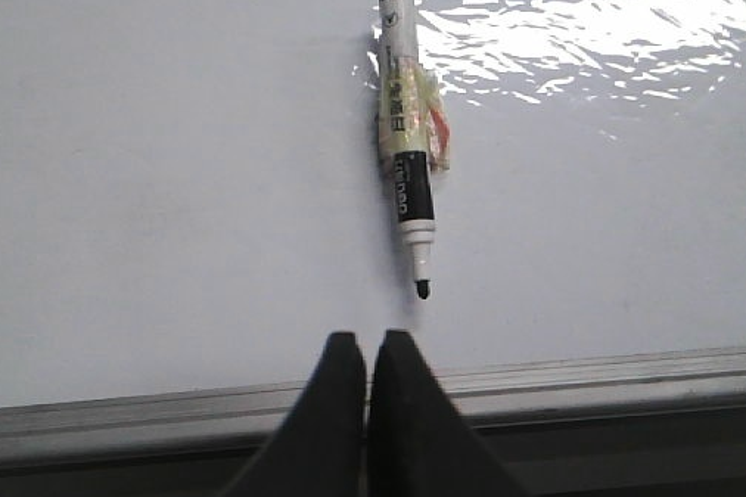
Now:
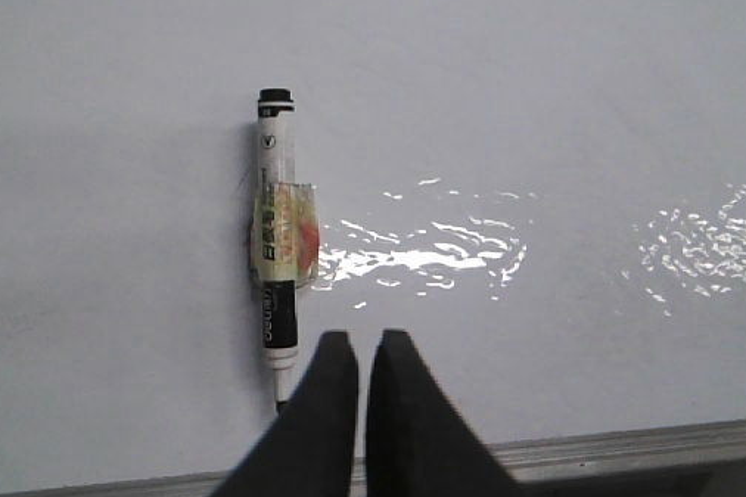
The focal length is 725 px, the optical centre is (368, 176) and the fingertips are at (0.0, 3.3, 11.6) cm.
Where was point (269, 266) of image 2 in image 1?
[399, 137]
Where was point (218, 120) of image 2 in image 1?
[342, 29]
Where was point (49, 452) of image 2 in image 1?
[184, 350]
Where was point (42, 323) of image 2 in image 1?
[178, 221]
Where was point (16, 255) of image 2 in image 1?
[154, 158]
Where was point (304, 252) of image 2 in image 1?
[434, 134]
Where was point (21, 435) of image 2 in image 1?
[158, 333]
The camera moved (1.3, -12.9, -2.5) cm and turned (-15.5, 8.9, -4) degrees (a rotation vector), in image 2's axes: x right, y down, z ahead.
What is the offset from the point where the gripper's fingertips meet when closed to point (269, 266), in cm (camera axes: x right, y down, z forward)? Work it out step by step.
Same point in image 1: (399, 137)
Lens distortion: small
Corrected for the turn = (399, 137) rotated by (15.5, -8.9, 4) degrees = (294, -70)
Parallax in y = -70 - 266 = -336 px
Pixels from centre = -70 - 176 = -246 px
Depth = (focal length · move down - pixels from centre · move ahead) / parallax = (725 · (-12.9) - (-246) · (-2.5)) / (-336) = (-9352.5 - 615) / (-336) = -9967.5 / (-336) = 29.7 cm
Right of the camera = (x - centre x) · depth / focal length = (269 - 368) · 29.7 / 725 = -4.1 cm
Down from the camera = (y - centre y) · depth / focal length = (266 - 176) · 29.7 / 725 = 3.7 cm
From the fingertips = (right, down, depth) - fingertips = (-4.1, 3.7, 29.7) - (0.0, 3.3, 11.6) = (-4.1, 0.4, 18.1) cm
Between the fingers? no
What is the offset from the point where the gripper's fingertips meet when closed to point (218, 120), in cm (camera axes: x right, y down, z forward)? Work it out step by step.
Same point in image 1: (342, 29)
Lens distortion: small
Corrected for the turn = (342, 29) rotated by (15.5, -8.9, 4) degrees = (238, -204)
Parallax in y = -204 - 120 = -324 px
Pixels from centre = -204 - 176 = -380 px
Depth = (focal length · move down - pixels from centre · move ahead) / parallax = (725 · (-12.9) - (-380) · (-2.5)) / (-324) = (-9352.5 - 950) / (-324) = -10302.5 / (-324) = 31.8 cm
Right of the camera = (x - centre x) · depth / focal length = (218 - 368) · 31.8 / 725 = -6.6 cm
Down from the camera = (y - centre y) · depth / focal length = (120 - 176) · 31.8 / 725 = -2.5 cm
From the fingertips = (right, down, depth) - fingertips = (-6.6, -2.5, 31.8) - (0.0, 3.3, 11.6) = (-6.6, -5.8, 20.2) cm
Between the fingers? no
